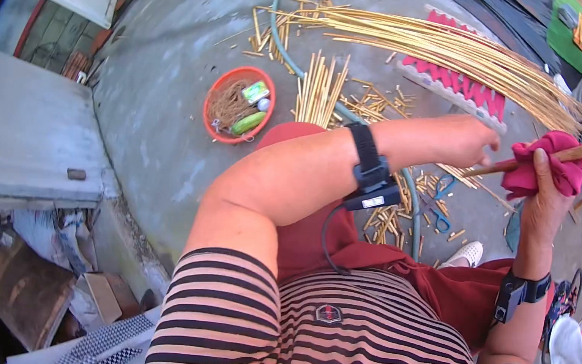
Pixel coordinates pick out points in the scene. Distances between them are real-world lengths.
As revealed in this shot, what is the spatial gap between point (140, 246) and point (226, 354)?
40.78 inches

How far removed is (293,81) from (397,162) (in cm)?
66.3

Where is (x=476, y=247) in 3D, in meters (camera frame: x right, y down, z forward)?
(0.594, 0.213, 0.555)

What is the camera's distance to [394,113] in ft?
2.17

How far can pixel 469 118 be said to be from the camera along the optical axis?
0.692 ft

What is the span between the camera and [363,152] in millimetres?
215

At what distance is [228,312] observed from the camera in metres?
0.14

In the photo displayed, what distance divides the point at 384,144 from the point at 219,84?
2.370ft

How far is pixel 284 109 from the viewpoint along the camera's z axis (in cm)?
77.7

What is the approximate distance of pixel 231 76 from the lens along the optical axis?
2.443 ft

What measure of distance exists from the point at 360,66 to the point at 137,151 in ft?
3.69

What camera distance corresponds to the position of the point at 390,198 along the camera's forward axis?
257mm

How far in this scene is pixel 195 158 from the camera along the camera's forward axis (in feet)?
2.93

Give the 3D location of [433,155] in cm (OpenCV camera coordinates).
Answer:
(14.2, -2.7, 20.2)

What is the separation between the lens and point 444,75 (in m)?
0.38

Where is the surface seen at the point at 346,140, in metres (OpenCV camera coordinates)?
(0.053, -0.040, 0.220)
